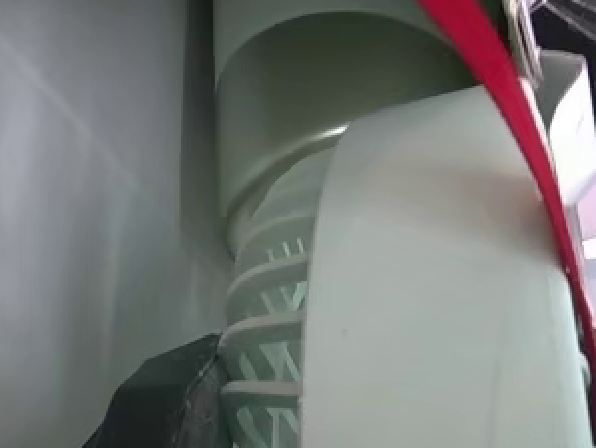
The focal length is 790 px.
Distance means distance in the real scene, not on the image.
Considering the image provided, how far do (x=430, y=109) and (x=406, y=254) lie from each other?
0.083 ft

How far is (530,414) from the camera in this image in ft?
0.21

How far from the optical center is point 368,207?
8.4cm

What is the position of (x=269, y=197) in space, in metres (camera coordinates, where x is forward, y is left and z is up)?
(0.105, 0.003, 0.003)

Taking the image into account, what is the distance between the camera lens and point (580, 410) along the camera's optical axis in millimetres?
65

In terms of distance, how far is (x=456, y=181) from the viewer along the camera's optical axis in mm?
83

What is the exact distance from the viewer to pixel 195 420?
0.07 metres

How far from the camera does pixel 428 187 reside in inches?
3.29

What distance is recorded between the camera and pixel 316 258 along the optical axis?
80 millimetres

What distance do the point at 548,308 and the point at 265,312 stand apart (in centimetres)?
3.1

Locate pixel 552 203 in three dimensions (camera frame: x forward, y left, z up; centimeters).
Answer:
(7.4, -2.4, 0.2)

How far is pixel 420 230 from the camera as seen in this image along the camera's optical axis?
7.9 centimetres

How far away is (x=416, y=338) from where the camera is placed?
0.07 metres

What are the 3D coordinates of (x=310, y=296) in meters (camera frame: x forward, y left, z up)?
(0.078, -0.001, -0.007)
